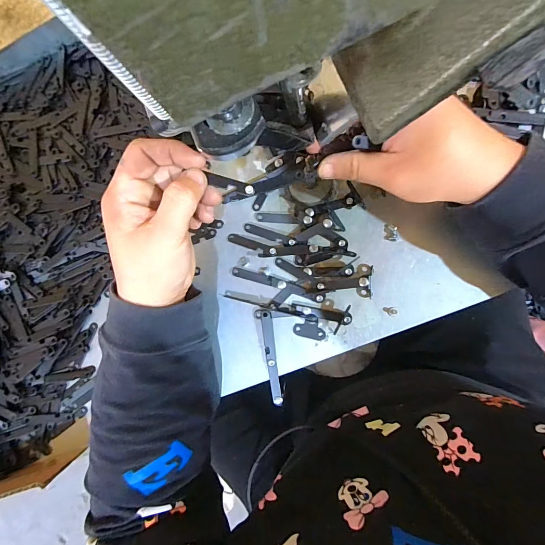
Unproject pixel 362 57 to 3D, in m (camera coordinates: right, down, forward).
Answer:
(0.039, -0.093, 0.145)

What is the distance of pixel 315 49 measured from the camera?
80 mm

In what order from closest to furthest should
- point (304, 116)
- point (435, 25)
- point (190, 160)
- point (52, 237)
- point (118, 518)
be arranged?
point (435, 25) → point (304, 116) → point (190, 160) → point (118, 518) → point (52, 237)

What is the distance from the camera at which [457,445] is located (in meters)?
0.265

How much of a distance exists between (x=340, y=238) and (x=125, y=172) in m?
0.181

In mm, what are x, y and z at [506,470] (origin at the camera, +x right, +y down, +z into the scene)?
(163, 139, 234)

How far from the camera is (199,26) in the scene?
0.062 metres

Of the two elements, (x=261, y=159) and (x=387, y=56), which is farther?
(x=261, y=159)

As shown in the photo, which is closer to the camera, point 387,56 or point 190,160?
point 387,56

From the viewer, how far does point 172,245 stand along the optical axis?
0.214 metres

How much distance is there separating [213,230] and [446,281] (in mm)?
216

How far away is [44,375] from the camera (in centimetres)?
34.5

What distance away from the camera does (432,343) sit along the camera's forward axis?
1.552 feet

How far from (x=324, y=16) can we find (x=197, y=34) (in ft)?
0.091

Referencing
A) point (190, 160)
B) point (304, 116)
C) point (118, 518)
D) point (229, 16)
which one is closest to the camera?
point (229, 16)

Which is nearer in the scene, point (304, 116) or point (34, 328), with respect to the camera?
point (304, 116)

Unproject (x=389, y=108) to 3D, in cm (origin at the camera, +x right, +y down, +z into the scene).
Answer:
(5.0, -7.0, 14.2)

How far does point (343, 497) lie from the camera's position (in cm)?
27.6

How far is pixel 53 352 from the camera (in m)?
0.340

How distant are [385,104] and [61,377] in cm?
38.3

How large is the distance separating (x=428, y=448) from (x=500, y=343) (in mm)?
232

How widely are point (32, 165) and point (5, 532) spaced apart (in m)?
1.695

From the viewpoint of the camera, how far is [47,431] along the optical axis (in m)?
0.346
